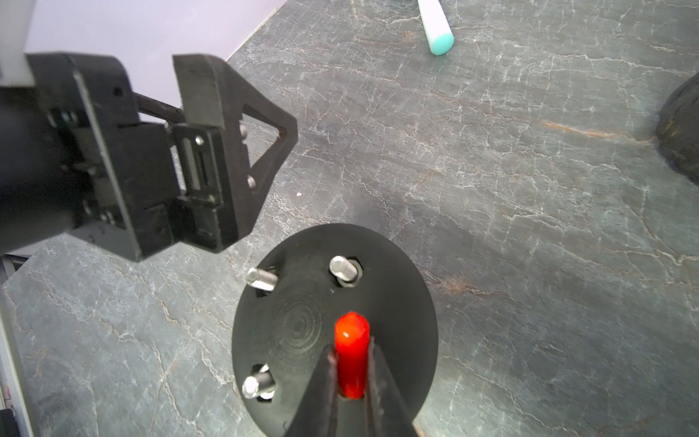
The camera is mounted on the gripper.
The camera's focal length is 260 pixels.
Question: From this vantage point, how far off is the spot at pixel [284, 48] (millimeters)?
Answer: The spot at pixel [284, 48] sits about 356 millimeters away.

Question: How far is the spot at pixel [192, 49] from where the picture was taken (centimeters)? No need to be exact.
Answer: Maybe 38 centimeters.

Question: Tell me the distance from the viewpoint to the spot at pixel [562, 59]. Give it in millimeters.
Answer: Its depth is about 255 millimeters.

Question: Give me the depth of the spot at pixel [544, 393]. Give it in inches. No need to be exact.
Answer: I'd say 7 inches.

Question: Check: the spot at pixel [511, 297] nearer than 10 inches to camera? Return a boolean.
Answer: true

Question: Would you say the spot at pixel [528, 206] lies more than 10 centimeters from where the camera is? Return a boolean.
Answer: true

